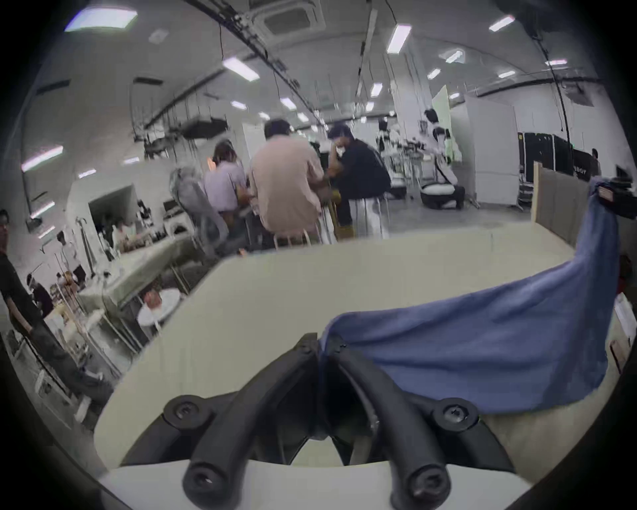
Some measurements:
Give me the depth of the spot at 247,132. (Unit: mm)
That's 5384 millimetres.
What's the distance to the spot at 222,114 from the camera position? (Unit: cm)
About 542.1 centimetres.
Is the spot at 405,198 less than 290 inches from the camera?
yes
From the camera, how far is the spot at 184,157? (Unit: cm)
Somewhere near 511.9 centimetres.
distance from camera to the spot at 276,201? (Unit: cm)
114.5 centimetres from the camera.
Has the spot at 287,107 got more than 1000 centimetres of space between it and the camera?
no
